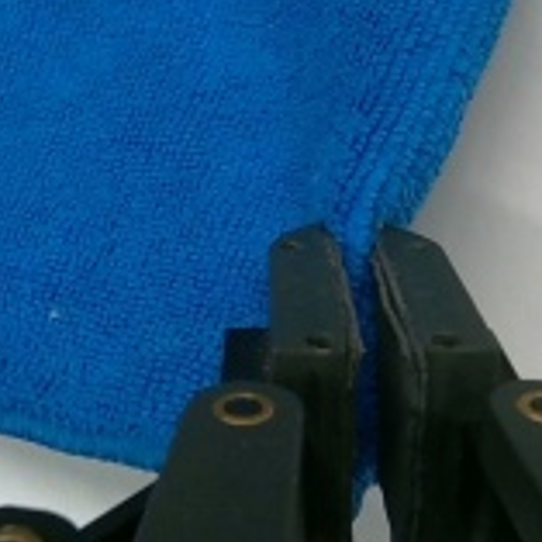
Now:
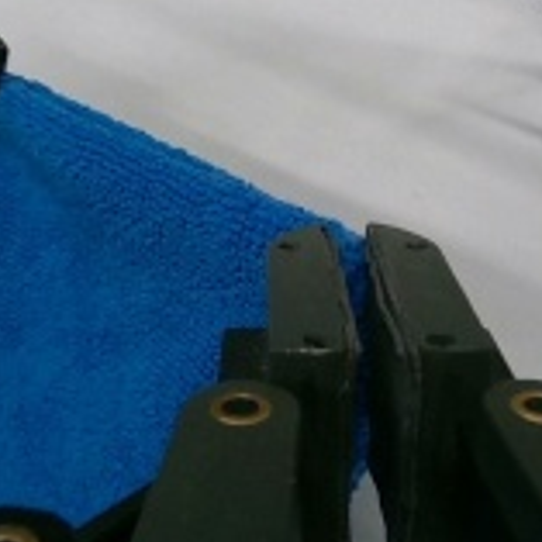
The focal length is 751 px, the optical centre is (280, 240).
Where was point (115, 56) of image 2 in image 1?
out of view
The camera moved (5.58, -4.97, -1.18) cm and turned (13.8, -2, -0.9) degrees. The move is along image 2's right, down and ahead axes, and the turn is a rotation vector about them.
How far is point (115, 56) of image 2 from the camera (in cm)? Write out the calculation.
Same point in image 1: out of view, so can't triangulate
Depth ≈ 28.7 cm
